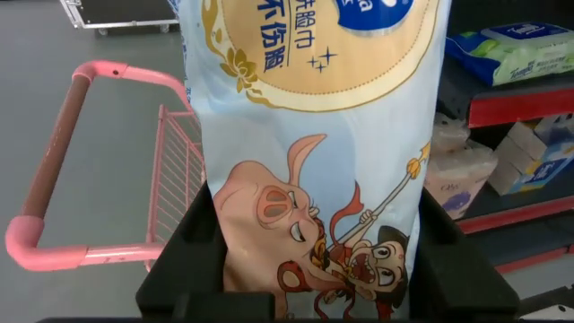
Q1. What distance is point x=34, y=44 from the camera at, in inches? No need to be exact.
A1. 83 inches

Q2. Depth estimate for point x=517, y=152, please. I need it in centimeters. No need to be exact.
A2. 73 centimeters

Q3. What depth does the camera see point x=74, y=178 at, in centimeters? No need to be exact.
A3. 144 centimeters

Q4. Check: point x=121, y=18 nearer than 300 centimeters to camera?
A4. yes

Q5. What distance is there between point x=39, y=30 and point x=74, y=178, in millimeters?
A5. 1556 millimeters

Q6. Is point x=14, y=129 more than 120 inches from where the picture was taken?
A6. no

